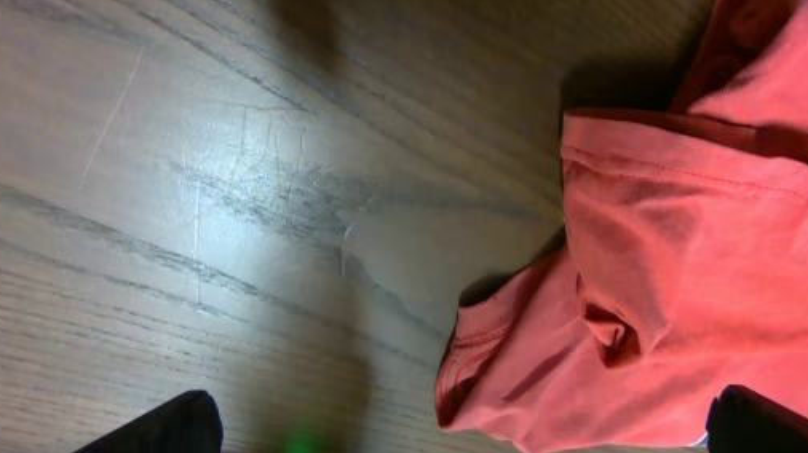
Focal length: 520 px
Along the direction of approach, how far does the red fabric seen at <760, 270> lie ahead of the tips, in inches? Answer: 5.1 in.
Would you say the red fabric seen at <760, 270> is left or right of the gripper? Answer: Right.
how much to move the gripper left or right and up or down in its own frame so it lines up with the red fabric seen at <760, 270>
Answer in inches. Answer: 5.2 in to the right, 1.7 in down.
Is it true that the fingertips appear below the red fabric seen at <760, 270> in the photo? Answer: Yes.
